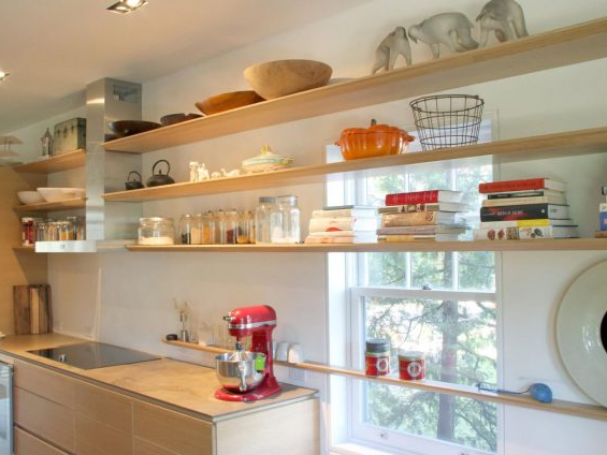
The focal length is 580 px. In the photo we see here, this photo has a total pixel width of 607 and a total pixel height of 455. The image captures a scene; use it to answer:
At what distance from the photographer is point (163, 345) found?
353 centimetres

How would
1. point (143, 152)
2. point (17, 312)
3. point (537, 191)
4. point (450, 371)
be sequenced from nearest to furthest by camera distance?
point (537, 191), point (450, 371), point (143, 152), point (17, 312)

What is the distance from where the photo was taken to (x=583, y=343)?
188cm

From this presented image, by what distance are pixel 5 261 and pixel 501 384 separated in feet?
13.6

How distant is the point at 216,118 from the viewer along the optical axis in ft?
9.00

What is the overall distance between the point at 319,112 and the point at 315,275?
0.75 m

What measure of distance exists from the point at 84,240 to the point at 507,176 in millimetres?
2664

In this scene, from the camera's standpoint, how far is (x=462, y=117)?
7.16ft

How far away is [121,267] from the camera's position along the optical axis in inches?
155

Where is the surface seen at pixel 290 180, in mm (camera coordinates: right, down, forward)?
(-58, -211, 2606)

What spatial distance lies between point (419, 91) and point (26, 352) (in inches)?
123

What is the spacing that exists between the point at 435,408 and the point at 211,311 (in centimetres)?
136

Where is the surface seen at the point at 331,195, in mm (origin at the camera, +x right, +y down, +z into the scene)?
(129, -147, 2672)

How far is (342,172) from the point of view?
2.32m

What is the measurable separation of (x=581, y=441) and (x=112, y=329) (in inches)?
121

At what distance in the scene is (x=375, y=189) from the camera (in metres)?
2.70

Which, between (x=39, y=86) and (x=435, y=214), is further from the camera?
(x=39, y=86)

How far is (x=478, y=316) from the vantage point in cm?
233

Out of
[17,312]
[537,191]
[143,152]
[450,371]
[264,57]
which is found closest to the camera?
[537,191]

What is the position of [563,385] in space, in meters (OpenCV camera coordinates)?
(0.87, 0.53, 1.93)

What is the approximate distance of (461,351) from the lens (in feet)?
7.82

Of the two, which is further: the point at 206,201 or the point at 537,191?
the point at 206,201

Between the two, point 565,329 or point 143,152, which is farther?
point 143,152
